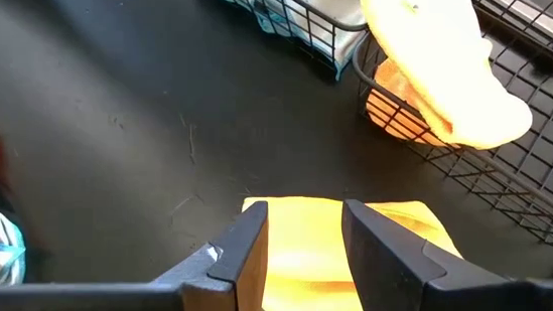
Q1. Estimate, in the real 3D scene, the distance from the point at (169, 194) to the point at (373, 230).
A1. Straight line: 31.4 centimetres.

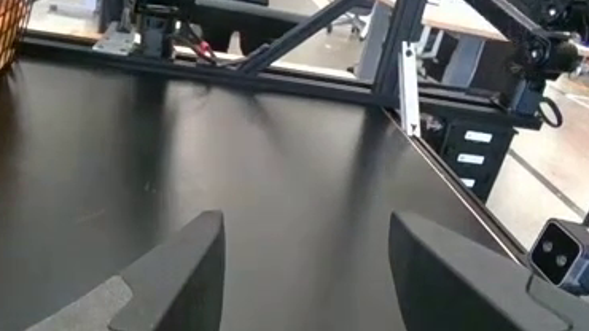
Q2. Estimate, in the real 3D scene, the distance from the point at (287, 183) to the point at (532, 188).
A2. Straight line: 302.4 centimetres.

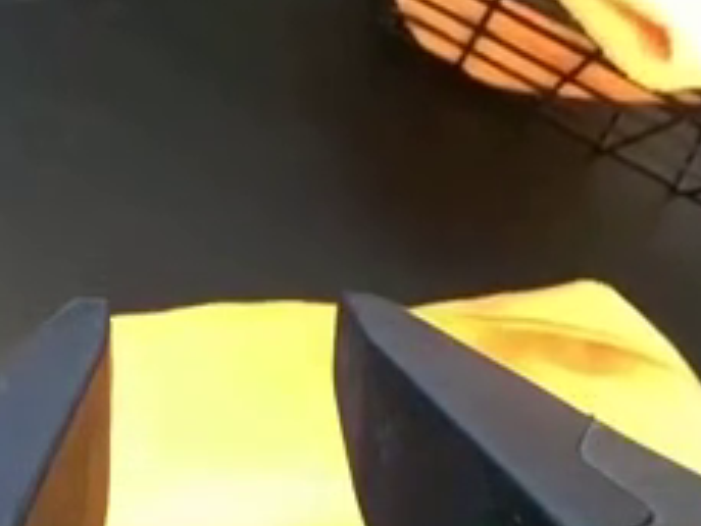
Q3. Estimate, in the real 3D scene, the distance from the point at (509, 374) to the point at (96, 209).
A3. Straight line: 27.7 centimetres.

